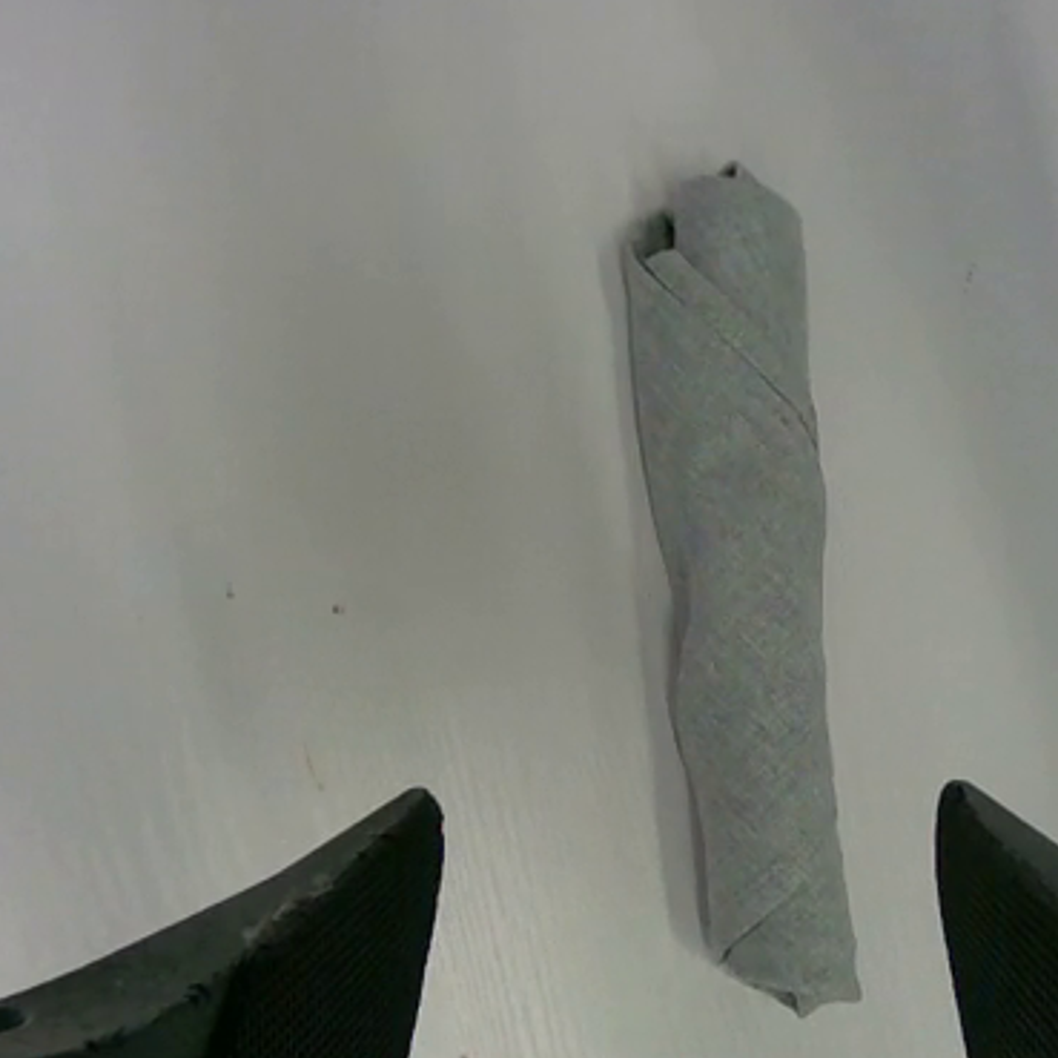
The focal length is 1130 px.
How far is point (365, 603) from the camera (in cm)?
32.3
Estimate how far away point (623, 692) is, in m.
0.36
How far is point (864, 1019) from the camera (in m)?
0.41
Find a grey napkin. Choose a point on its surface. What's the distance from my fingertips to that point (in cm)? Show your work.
Where the fingertips would meet: pixel (676, 785), depth ~ 14.9 cm
Grey napkin: pixel (715, 268), depth ~ 35.7 cm
Forward = object depth - fingertip depth = 35.7 - 14.9 = 20.8 cm
Right of the fingertips ~ 1.0 cm
Down from the fingertips ~ -13.8 cm
Distance = sqrt(forward**2 + right**2 + down**2) = sqrt(20.8**2 + 1.0**2 + (-13.8)**2) = 25.0 cm
